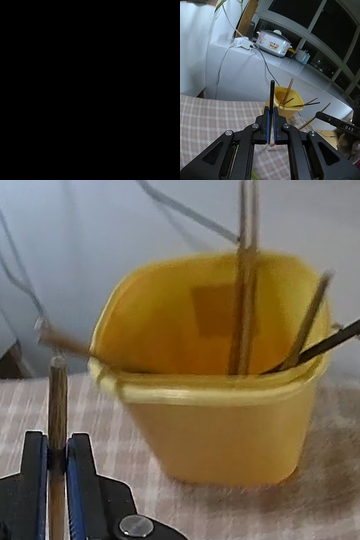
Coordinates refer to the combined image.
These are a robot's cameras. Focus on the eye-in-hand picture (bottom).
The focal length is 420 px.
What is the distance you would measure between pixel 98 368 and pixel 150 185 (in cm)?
21.1

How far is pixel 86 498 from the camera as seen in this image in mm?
89

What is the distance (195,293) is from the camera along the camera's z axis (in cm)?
31.1

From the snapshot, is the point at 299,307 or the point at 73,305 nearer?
the point at 299,307

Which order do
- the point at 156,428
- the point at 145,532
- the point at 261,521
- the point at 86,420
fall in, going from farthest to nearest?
the point at 86,420 > the point at 261,521 > the point at 156,428 > the point at 145,532

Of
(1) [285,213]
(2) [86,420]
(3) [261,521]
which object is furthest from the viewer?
(2) [86,420]

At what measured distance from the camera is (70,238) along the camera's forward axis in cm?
47.4

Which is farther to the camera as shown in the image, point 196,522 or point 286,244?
point 286,244

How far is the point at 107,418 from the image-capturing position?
390 millimetres

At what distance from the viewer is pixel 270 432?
9.75 inches

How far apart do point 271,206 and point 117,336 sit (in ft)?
0.57

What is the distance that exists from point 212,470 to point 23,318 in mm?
482

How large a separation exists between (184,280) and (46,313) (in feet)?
1.25

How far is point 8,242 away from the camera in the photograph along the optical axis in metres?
0.53

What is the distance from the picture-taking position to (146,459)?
1.154 feet

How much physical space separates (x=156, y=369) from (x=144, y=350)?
0.078ft

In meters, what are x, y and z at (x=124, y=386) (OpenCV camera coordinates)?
(-0.031, 0.014, 0.232)

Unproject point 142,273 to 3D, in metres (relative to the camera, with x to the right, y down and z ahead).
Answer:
(-0.026, -0.061, 0.293)

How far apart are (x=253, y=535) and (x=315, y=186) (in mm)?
262

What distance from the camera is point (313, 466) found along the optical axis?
0.32 metres

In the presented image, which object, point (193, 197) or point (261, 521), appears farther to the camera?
point (193, 197)

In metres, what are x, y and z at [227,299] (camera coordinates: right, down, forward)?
(0.036, -0.043, 0.310)

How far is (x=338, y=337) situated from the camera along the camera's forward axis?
0.547 ft
